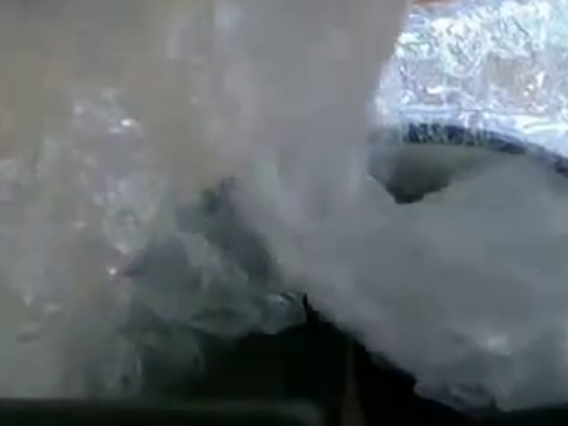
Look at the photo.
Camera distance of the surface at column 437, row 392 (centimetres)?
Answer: 6.2 centimetres
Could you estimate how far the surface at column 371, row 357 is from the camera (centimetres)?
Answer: 8.3 centimetres
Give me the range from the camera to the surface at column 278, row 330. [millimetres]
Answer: 76 millimetres
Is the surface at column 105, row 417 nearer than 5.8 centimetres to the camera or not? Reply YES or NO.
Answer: YES
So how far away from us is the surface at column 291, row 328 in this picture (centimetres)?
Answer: 7.6 centimetres
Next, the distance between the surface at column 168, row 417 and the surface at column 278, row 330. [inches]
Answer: 1.6 inches
